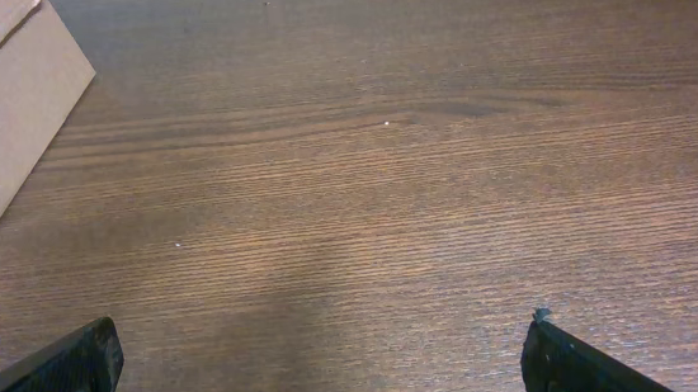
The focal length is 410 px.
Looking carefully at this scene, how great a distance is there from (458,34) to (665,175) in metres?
0.158

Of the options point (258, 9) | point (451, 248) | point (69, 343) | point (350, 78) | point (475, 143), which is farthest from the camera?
point (258, 9)

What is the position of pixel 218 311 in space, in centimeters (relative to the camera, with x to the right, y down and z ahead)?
(-6.3, 5.6, 19.5)

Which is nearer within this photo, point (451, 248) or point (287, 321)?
point (287, 321)

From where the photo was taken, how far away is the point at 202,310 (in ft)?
0.642

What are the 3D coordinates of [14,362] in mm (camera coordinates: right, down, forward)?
(-155, 77, 181)

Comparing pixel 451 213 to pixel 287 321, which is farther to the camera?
pixel 451 213

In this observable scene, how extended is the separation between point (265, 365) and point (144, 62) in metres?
0.235

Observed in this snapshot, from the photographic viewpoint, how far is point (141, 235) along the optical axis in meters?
0.217

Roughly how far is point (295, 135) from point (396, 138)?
62mm

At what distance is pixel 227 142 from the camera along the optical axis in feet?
0.823

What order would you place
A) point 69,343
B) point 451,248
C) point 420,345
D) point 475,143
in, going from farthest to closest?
point 475,143 > point 451,248 > point 420,345 > point 69,343

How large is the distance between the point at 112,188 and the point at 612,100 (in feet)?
1.026

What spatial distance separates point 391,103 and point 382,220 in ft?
0.283

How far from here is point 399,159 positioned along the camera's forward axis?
244mm

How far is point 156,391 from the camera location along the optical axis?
6.94 inches

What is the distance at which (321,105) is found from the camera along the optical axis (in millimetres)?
267

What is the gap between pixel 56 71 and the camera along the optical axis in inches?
9.75

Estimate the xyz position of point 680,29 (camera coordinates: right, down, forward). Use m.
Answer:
(0.236, -0.119, 0.305)

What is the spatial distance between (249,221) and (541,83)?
0.209 meters

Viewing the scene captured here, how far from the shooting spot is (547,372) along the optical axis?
8.8 centimetres

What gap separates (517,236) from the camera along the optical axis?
21.7 centimetres

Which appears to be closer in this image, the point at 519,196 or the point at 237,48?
the point at 519,196
